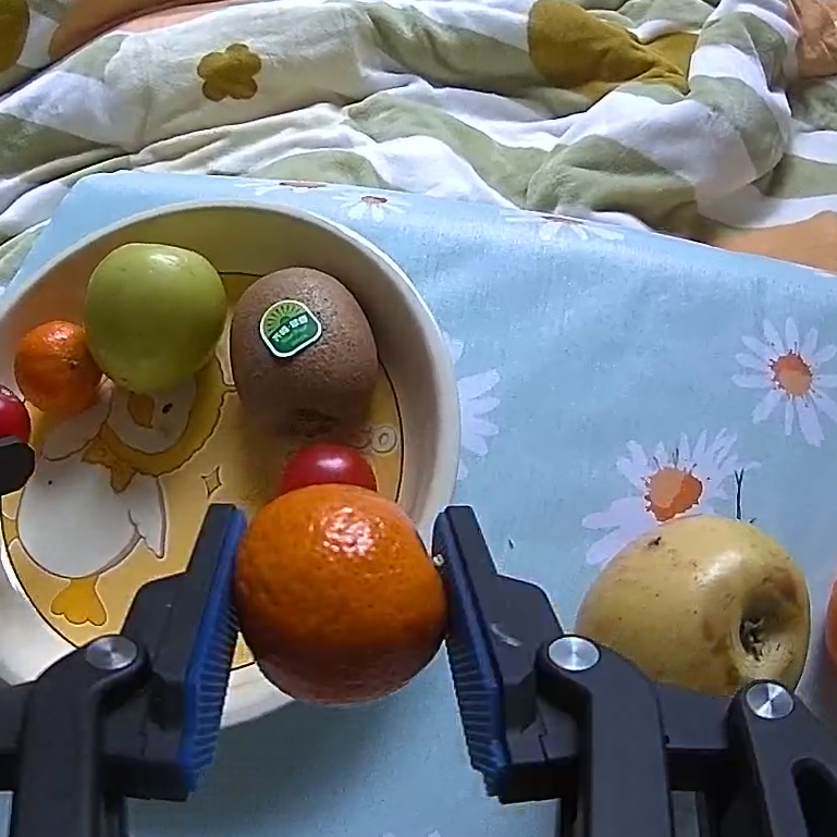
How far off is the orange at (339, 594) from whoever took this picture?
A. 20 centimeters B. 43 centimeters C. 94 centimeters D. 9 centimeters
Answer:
D
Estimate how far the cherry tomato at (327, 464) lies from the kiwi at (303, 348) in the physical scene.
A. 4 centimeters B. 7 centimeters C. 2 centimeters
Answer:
A
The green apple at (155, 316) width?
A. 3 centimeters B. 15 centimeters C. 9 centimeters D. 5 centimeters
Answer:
D
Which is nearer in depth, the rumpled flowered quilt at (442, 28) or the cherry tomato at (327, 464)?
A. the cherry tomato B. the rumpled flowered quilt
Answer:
A
